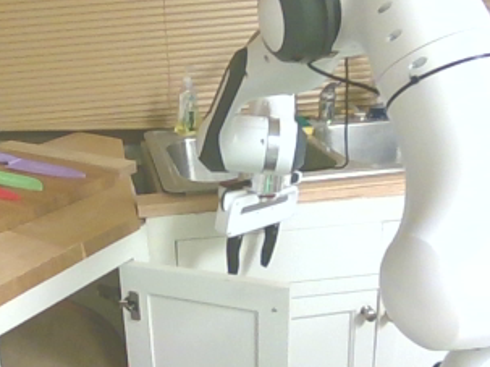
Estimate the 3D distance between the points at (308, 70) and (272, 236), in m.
0.478
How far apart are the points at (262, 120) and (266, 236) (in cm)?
29.4
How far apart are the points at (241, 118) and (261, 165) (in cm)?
8.3
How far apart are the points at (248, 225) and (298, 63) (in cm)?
40.9
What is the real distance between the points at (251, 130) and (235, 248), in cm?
25.5
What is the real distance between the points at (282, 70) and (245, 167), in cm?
23.1
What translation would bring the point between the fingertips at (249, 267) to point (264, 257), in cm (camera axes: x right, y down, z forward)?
3.2, -1.8, 1.9
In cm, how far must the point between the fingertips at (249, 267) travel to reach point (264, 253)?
4.5
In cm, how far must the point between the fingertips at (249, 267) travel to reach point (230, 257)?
6.3
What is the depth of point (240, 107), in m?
0.946
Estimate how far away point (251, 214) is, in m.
1.173
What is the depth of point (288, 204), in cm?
124.0
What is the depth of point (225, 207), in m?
1.137
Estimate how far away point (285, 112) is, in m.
1.069
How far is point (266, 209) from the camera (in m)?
1.197
